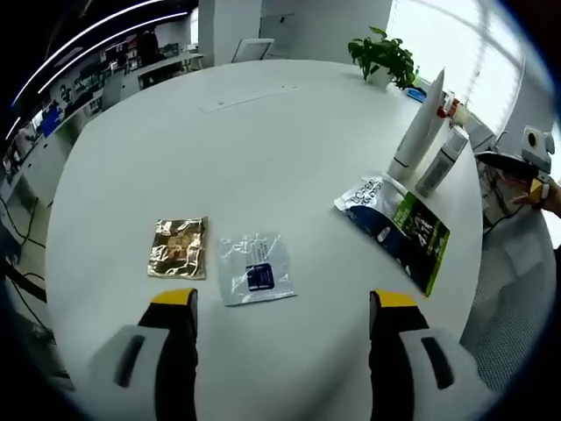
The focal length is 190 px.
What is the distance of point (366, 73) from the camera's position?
66.6 cm

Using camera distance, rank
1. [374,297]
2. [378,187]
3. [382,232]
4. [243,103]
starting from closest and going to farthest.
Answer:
[374,297]
[382,232]
[378,187]
[243,103]

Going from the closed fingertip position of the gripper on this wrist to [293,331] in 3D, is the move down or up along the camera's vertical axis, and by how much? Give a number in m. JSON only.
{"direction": "down", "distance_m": 0.048}

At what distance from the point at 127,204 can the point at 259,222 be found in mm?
184

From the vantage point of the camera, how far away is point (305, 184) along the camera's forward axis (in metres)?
0.220

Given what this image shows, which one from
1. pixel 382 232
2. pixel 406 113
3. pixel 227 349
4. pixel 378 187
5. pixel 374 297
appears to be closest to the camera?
pixel 374 297

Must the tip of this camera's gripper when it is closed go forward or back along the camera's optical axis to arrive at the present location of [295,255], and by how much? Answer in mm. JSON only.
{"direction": "forward", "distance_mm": 43}

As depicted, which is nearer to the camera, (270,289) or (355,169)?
(270,289)

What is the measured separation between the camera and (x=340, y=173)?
0.240m

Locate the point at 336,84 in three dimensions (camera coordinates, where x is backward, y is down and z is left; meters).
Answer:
(-0.551, -0.461, -0.192)

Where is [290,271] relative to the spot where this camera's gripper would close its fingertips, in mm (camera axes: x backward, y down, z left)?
(-33, 4, -8)

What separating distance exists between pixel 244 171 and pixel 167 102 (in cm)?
41.2

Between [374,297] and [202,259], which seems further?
[202,259]

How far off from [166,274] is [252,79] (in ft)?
1.999

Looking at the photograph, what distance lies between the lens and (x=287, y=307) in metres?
0.139

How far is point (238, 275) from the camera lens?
0.494ft

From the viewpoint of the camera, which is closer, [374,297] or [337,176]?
[374,297]

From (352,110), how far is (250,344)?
1.637ft

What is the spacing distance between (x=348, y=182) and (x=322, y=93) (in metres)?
0.373

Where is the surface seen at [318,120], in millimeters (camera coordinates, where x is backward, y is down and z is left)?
(-330, -175, -68)

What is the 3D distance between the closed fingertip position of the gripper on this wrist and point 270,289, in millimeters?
29

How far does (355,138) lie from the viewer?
0.305 metres

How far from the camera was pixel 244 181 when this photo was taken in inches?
8.46

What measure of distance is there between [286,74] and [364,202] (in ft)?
2.040

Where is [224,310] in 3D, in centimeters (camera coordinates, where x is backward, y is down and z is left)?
(-13.2, 8.3, 4.9)

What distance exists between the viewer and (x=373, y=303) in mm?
89

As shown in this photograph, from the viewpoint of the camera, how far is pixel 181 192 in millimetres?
198
